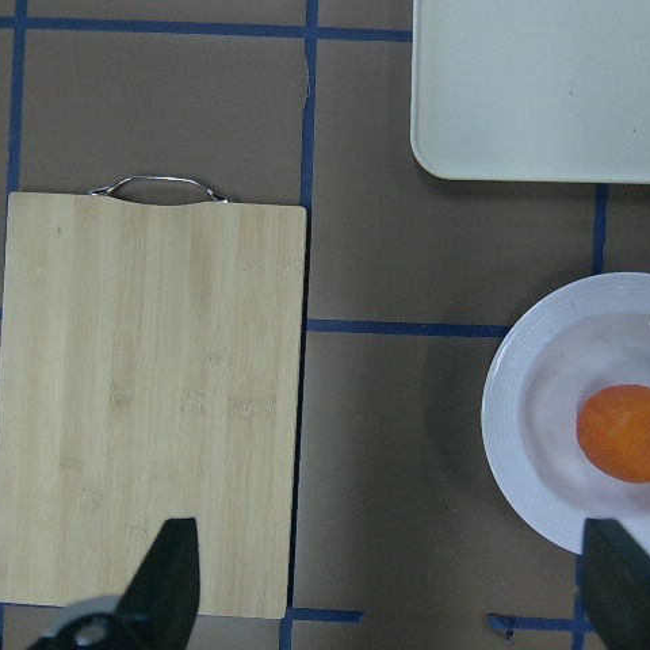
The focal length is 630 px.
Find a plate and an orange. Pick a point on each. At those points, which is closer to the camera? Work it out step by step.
Plate: pixel (612, 328), depth ≈ 49.5 cm
Orange: pixel (631, 427), depth ≈ 44.5 cm
Comparison: 44.5 < 49.5
Closer to the camera: orange
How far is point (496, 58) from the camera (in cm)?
51.0
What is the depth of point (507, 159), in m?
0.510
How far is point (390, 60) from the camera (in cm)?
51.4
